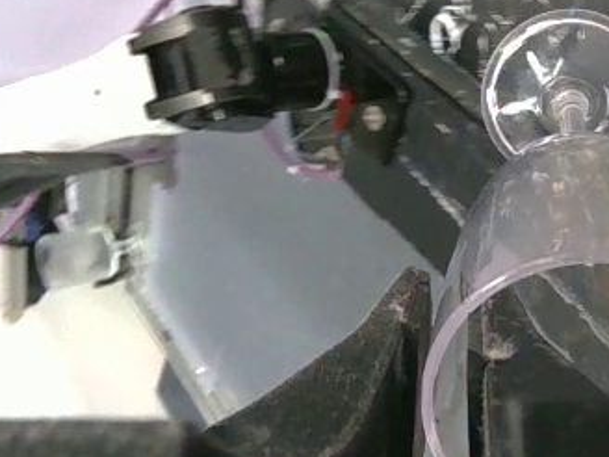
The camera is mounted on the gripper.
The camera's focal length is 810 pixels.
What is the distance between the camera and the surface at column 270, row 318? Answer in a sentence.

Relative to the camera, the surface at column 270, row 318 sits at a depth of 851 millimeters.

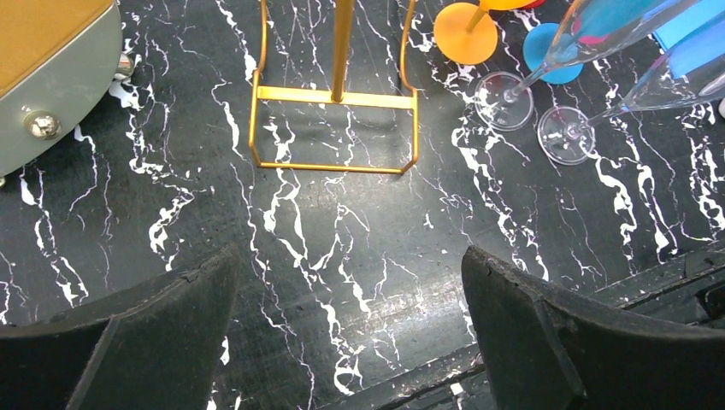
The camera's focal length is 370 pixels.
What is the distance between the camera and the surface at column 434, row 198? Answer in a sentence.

Relative to the camera, the surface at column 434, row 198 sits at a depth of 387 millimeters.

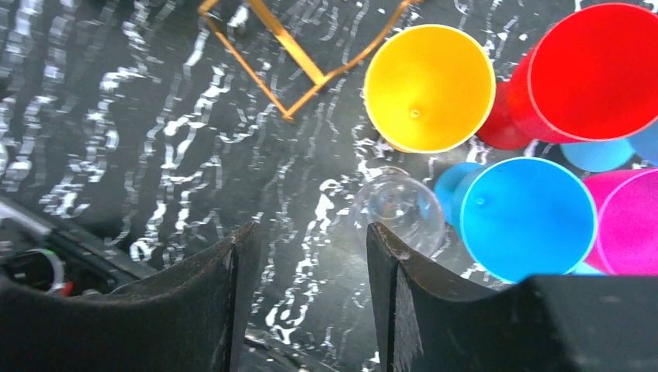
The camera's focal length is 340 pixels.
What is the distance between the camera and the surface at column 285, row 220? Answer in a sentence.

Relative to the camera, the surface at column 285, row 220 sits at a depth of 414 millimeters.

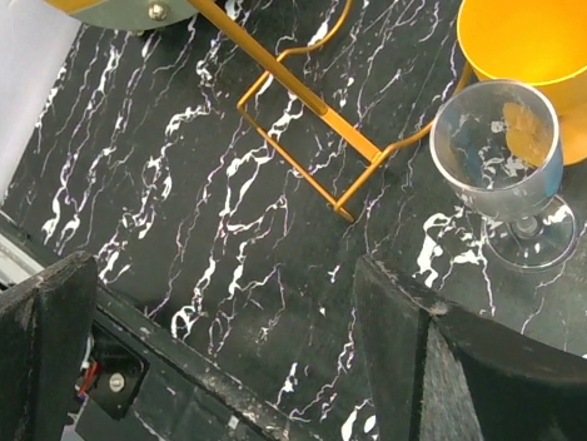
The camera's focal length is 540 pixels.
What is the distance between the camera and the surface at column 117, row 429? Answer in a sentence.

Relative to the camera, the surface at column 117, row 429 sits at a depth of 565 millimeters.

